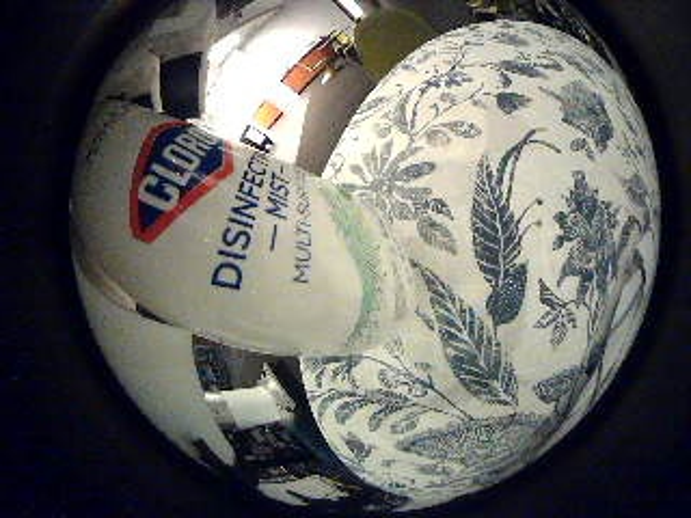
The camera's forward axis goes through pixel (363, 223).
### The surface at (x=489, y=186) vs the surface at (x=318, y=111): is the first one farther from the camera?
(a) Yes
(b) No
b

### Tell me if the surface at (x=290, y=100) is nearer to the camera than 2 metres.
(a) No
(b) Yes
a

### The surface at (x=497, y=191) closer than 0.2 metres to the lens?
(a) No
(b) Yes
b

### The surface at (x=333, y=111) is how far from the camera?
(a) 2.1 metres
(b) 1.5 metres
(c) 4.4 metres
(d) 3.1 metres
a

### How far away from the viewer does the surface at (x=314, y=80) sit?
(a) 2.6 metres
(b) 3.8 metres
b

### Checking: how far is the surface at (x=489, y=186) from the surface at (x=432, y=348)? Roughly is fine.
0.1 metres

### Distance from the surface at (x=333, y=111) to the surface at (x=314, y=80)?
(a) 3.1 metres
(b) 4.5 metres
a

